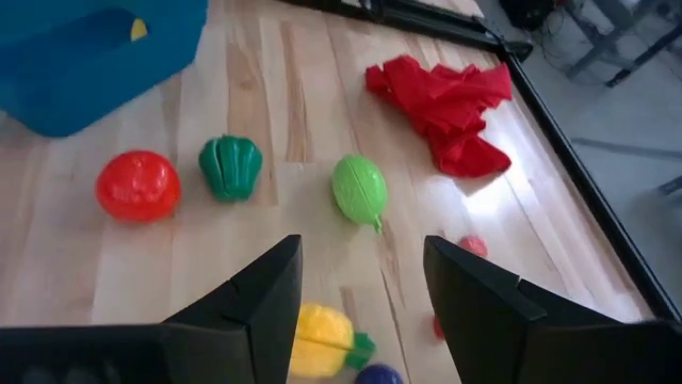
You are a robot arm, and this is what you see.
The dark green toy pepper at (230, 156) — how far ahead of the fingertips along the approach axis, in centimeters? 17.5 centimeters
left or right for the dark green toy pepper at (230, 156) Left
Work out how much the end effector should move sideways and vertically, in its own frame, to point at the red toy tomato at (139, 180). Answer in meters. Left by 0.151 meters, down by 0.024 meters
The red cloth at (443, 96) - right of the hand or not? Yes
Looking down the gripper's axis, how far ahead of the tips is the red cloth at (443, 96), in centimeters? 30.7 centimeters
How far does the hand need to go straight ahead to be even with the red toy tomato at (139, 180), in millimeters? 133 millimeters
